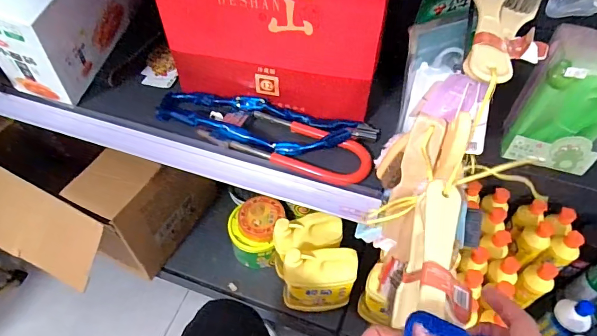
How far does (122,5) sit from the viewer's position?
0.668m

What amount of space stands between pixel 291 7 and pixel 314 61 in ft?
0.255

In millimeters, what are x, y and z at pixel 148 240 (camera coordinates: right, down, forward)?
(-327, 159, 849)

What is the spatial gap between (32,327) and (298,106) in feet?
3.093

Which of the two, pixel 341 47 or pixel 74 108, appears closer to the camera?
pixel 341 47

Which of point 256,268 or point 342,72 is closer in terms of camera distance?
point 342,72

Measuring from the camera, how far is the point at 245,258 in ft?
3.051

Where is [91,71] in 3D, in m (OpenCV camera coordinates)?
(-0.348, -0.162, 0.653)

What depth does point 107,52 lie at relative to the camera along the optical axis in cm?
67.7

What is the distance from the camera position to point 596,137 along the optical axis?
51.4 centimetres

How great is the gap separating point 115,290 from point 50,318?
0.192 m

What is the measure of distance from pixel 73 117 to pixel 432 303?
24.12 inches

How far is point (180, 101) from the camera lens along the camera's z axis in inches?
24.68

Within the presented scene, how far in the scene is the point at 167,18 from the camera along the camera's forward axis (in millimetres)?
552

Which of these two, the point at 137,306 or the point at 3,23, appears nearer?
the point at 3,23

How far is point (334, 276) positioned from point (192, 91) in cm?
43.7

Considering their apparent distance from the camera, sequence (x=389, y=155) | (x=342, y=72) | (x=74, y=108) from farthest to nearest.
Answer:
(x=74, y=108)
(x=342, y=72)
(x=389, y=155)

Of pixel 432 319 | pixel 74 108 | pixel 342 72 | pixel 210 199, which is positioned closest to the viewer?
pixel 432 319

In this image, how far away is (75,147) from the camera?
3.454 ft

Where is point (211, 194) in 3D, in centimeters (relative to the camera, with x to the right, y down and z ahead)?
(-22.4, 6.8, 100.7)

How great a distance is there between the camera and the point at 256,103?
0.610m

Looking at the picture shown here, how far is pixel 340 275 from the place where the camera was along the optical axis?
0.762 meters

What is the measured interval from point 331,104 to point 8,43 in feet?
1.480
